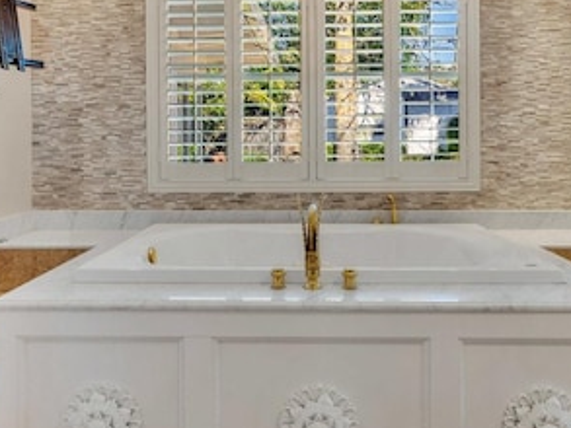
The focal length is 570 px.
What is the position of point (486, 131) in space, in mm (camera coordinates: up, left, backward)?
(474, -1128, -3169)

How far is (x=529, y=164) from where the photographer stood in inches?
126

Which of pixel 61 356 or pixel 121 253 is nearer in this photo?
pixel 61 356

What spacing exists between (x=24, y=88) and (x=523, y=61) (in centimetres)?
279

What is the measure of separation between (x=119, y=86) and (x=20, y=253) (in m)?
1.05

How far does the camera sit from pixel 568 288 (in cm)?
193

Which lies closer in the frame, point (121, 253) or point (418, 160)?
point (121, 253)

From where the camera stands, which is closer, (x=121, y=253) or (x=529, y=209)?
(x=121, y=253)

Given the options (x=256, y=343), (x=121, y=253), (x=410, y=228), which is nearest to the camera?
(x=256, y=343)

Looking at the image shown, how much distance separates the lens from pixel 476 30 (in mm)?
3085

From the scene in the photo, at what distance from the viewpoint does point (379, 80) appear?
3.13 metres

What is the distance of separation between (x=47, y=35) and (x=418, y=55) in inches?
82.8

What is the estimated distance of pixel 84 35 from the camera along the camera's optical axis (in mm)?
3172

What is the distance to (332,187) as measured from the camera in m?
3.22

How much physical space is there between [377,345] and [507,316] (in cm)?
41

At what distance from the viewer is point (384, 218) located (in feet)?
10.5

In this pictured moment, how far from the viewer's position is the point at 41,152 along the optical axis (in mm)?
3252

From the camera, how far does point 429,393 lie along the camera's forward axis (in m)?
1.84

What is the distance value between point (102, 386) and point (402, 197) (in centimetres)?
196

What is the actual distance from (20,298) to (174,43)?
5.88 feet

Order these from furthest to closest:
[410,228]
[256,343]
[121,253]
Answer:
[410,228] → [121,253] → [256,343]

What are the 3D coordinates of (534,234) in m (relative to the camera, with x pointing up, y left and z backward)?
(-0.10, -1.36, -3.12)

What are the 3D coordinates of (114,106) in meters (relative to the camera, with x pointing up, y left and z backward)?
(0.63, 0.98, -3.21)
